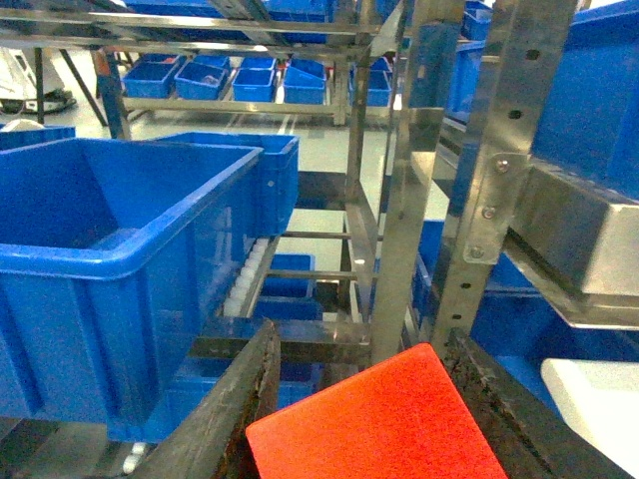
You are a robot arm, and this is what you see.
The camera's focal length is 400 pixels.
[request] So which is further, the crate at <101, 259> or the perforated post at <499, 170>?
[reply] The perforated post is the more distant one.
[request] How far are the crate at <101, 259> and the perforated post at <499, 170> from each other? Roughly is fine.
[reply] Approximately 352 millimeters.
[request] Depth-wise, which is further back, the spot at pixel <150, 318> or the magnetic block at <379, 424>?
[reply] The spot at pixel <150, 318>.
[request] How much distance lies between the spot at pixel <55, 295> and the magnetic block at <379, 424>, point to point? Roughly is fine.
[reply] That's roughly 295 millimeters.
[request] Depth reading at the spot at pixel <442, 330>? Roughly is fine.
[reply] I'd estimate 514 millimeters.
[request] Depth reading at the spot at pixel <456, 208>? Roughly is fine.
[reply] Depth: 433 millimeters.
[request] How far back from the lens is the spot at pixel <600, 240>? Roughly is fine.
[reply] Roughly 289 millimeters from the viewpoint.
[request] distance camera the spot at pixel <354, 122>
Roughly is fine.
[reply] Its depth is about 1032 millimeters.
